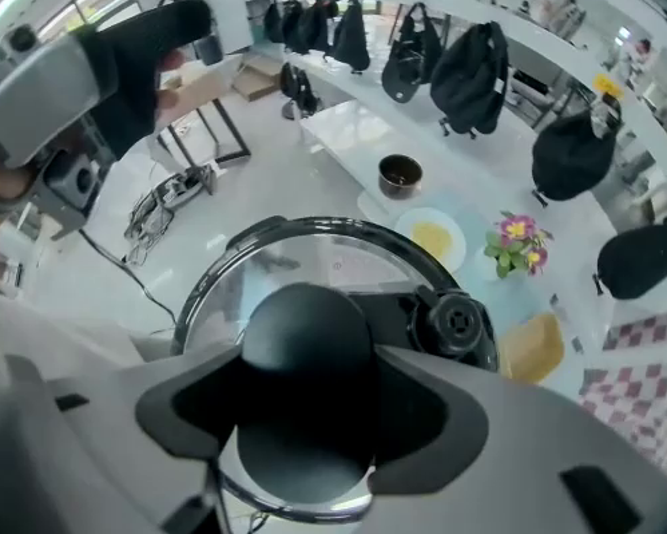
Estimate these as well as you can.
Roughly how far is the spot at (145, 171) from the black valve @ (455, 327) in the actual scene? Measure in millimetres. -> 2636 millimetres.
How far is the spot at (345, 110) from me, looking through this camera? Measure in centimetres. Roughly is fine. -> 128 centimetres.
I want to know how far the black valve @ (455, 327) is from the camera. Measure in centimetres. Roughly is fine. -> 12 centimetres.
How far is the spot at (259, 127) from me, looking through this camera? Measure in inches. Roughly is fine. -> 60 inches.
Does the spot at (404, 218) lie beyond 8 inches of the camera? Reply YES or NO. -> YES.
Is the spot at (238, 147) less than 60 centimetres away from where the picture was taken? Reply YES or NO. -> NO.
